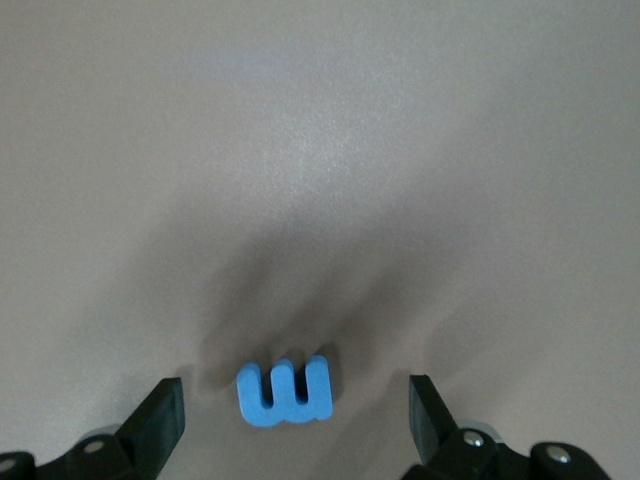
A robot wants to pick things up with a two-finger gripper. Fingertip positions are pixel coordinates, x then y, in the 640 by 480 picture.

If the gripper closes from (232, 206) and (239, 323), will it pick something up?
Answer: No

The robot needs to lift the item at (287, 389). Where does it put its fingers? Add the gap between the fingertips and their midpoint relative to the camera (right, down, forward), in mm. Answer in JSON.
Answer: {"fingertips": [[282, 331], [290, 442]], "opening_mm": 46, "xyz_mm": [-14, 58, 154]}

